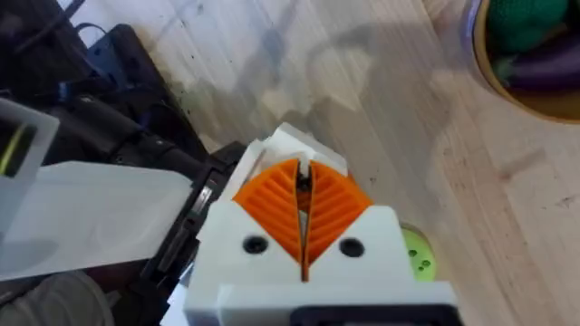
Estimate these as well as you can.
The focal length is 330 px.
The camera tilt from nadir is 24°.
